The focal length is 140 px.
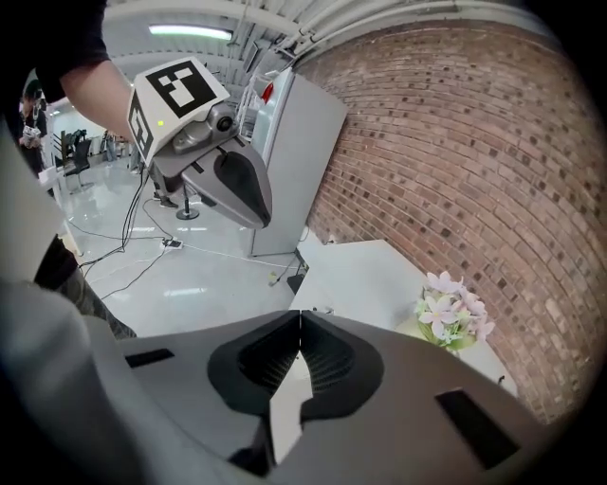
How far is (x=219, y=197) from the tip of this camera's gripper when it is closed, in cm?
12.4

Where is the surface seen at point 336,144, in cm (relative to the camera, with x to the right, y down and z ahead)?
(30.4, -86.3, 111.2)

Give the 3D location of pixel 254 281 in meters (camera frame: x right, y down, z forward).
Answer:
(-0.407, 0.348, 1.173)

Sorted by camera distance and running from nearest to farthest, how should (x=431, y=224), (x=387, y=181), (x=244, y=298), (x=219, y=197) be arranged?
(x=219, y=197)
(x=431, y=224)
(x=387, y=181)
(x=244, y=298)

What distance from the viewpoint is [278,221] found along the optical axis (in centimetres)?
127.4

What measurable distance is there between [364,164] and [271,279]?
1.207 m

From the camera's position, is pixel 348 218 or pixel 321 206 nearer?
pixel 348 218

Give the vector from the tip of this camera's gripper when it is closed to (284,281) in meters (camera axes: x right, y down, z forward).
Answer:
(-0.157, 0.317, 1.171)

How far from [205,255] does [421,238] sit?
5.456ft

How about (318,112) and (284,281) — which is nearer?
(318,112)

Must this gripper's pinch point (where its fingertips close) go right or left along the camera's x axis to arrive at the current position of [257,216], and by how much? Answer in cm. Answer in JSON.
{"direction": "left", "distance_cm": 4.2}

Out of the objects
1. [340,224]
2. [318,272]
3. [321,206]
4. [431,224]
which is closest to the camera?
[318,272]

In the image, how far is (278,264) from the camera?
4.706 ft

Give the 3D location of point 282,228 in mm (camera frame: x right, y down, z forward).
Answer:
(-189, -121, 1352)

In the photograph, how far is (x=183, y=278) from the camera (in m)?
0.931

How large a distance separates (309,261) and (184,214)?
191.3cm

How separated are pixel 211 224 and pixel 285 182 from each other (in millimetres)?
1133

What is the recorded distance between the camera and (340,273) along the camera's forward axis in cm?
43.6

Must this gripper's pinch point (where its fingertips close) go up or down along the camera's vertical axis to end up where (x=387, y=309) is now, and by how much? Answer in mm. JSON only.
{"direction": "down", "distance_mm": 144}

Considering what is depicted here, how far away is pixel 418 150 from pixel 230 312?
5.165 feet

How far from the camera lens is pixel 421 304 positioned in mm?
200

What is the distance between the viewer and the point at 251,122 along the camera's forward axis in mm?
2217

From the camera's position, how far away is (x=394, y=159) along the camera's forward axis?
73.1cm

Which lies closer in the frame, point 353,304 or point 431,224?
point 353,304

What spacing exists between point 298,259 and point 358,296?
1240mm

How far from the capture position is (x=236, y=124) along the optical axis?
13.3 centimetres

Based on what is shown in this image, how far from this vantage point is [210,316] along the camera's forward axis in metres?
0.805
